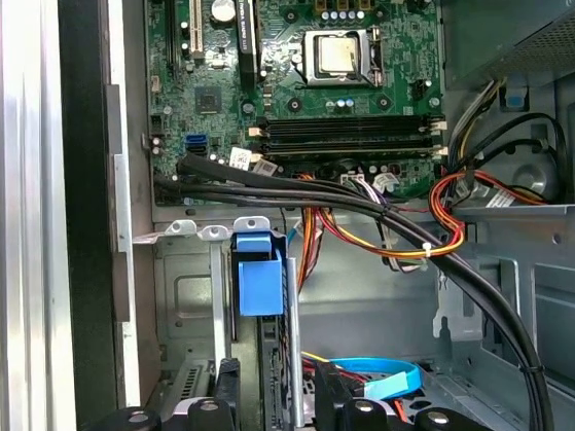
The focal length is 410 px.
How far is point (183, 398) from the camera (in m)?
0.277
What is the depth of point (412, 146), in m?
0.331
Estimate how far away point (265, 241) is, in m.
0.193
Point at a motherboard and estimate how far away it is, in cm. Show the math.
Pixel: (288, 70)
Opposite edges: (149, 80), (439, 80)
Apparent span = 439 - 149 = 290 px
Physical span ≈ 24.2 cm
Distance from the camera = focal length · physical span / apparent span = 410 · 24.2 / 290 = 34.2 cm
